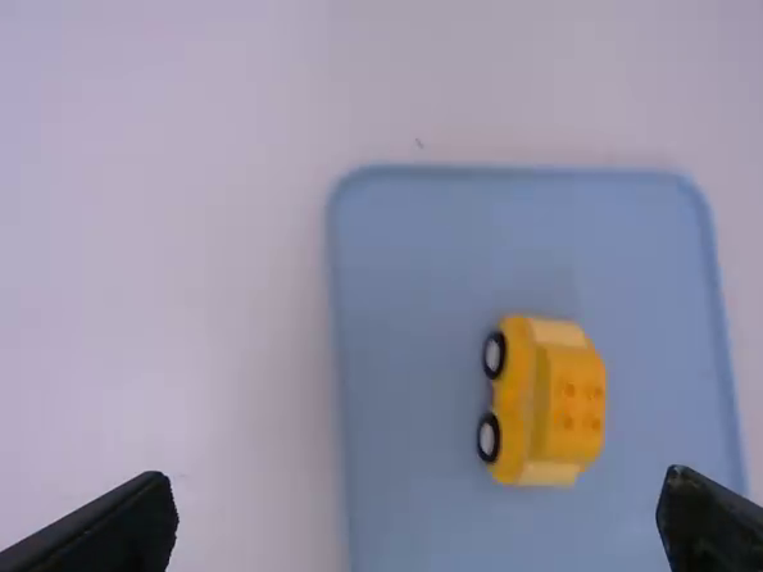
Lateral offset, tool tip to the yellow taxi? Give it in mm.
71 mm right.
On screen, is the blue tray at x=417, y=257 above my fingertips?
Yes.
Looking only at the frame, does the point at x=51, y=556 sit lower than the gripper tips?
Yes.
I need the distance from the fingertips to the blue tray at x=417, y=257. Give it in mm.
222 mm.
